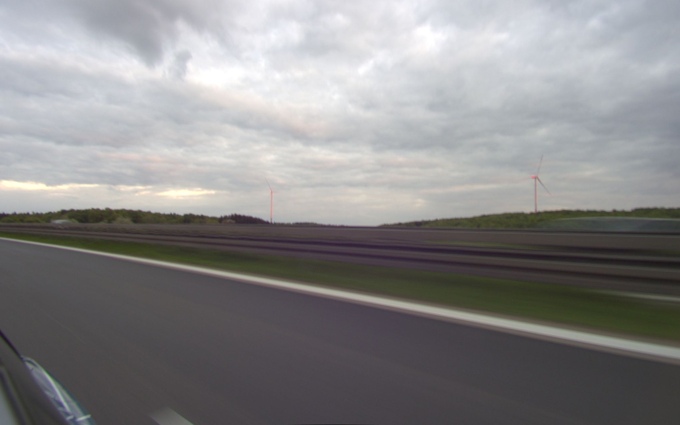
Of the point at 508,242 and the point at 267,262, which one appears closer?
the point at 508,242

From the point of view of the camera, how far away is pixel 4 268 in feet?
36.6

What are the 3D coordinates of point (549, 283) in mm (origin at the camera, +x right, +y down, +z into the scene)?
(3119, 1018, 5126)

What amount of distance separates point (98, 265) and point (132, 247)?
14.0ft

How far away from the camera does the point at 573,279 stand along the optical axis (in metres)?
4.91

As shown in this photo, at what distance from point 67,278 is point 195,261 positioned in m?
3.36

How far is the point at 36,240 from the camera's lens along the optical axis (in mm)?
24872

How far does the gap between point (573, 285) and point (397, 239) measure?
2983 mm

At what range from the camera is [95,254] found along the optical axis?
50.2 feet

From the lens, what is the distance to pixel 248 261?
10560 millimetres

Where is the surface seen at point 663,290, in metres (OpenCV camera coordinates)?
(4.02, 0.94, 4.33)

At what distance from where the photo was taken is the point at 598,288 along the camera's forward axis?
15.6ft

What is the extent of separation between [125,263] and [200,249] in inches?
119

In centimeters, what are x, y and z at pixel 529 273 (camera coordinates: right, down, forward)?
(292, 91, 530)

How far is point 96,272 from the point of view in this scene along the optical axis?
10.00 metres

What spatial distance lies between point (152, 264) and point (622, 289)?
1186 centimetres

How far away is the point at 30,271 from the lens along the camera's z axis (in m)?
10.5

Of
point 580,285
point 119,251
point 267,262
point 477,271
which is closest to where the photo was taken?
point 580,285

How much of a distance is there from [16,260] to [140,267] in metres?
6.97

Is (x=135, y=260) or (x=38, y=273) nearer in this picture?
(x=38, y=273)

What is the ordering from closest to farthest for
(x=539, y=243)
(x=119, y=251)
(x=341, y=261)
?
1. (x=539, y=243)
2. (x=341, y=261)
3. (x=119, y=251)

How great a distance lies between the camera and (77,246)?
19214mm

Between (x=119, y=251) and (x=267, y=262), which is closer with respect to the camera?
(x=267, y=262)
